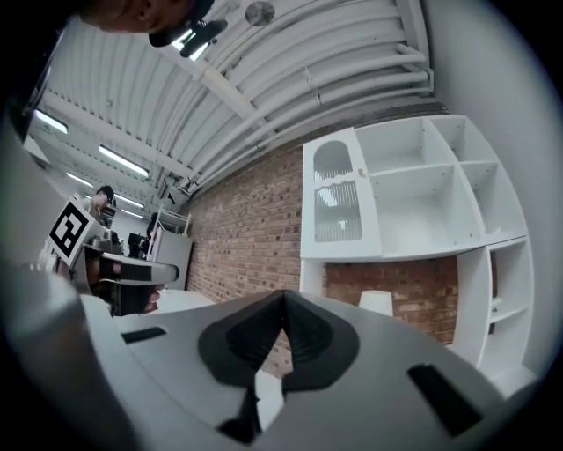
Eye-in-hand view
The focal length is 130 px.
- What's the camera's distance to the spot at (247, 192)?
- I'd estimate 148.7 centimetres.
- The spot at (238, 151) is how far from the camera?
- About 151.7 centimetres.
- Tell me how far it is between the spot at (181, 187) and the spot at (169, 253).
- Looks like 146.8 centimetres.
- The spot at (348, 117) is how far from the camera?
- I'd say 101.2 centimetres.
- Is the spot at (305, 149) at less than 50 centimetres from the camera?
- Nope.
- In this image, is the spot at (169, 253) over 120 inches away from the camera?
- Nope.
